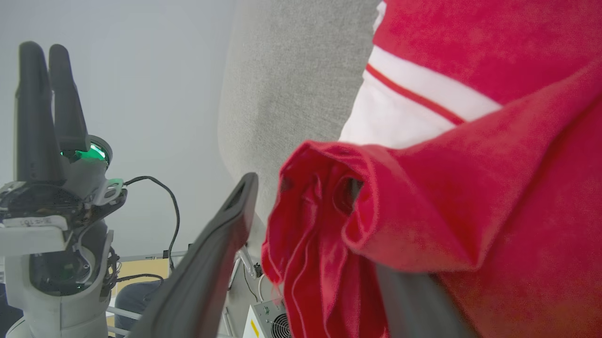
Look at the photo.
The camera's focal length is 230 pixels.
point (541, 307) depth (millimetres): 69
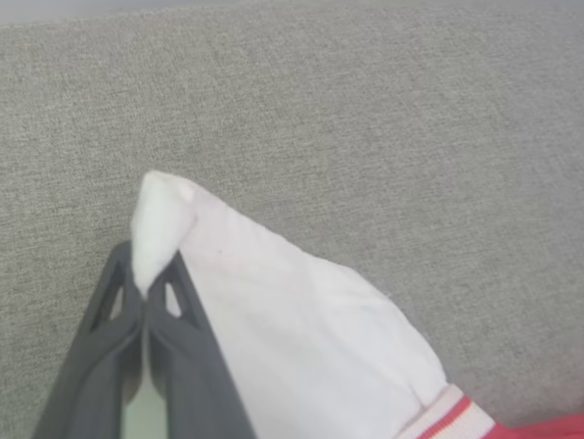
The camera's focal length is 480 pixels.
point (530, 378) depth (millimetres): 216
